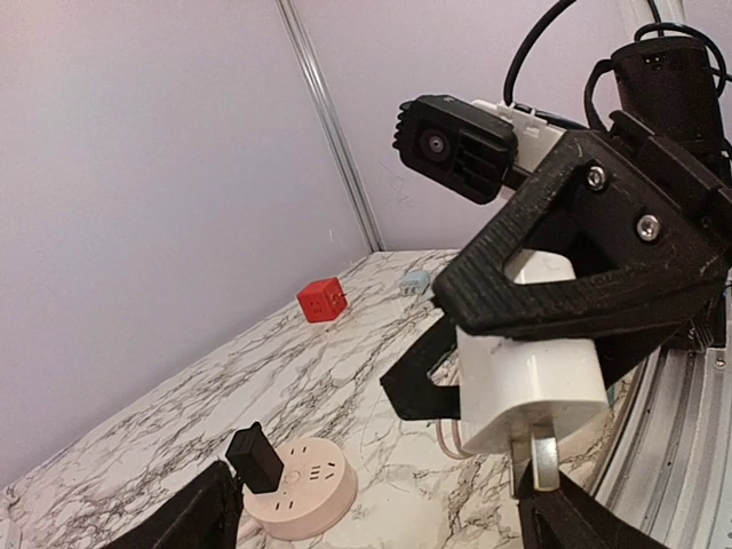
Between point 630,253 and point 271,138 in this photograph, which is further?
point 271,138

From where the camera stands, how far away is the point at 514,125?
0.147 meters

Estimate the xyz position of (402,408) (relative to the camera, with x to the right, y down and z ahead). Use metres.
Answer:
(0.009, 0.037, 0.110)

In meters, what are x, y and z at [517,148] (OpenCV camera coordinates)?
(0.060, -0.056, 0.147)

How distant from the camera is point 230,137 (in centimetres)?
77.2

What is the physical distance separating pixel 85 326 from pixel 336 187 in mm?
670

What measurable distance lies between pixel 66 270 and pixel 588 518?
2.603 ft

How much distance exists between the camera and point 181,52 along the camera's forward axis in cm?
67.6

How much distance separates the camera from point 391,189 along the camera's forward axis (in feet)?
2.999

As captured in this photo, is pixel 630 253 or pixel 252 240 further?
pixel 252 240

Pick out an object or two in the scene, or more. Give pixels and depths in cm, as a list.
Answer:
- white plug [533, 390]: 7.0 cm

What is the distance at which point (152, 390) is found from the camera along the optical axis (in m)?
0.649

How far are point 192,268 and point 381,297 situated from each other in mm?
388

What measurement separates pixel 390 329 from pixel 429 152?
418 mm

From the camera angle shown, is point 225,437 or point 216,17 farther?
point 216,17

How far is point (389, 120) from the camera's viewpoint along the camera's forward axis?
0.817 meters

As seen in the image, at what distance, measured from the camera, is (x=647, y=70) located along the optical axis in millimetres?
131

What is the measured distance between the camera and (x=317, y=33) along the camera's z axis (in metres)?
0.828
